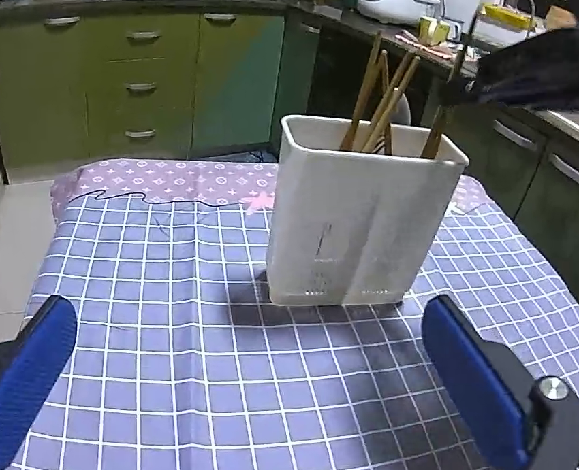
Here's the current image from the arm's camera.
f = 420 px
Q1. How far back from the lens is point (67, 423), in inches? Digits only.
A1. 9.5

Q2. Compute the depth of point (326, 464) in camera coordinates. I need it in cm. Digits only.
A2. 25.9

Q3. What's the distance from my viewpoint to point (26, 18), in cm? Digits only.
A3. 117.3

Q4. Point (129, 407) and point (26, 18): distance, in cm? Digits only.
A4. 154.5

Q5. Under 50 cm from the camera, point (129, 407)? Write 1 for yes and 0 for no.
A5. 1

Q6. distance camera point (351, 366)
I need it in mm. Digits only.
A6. 332

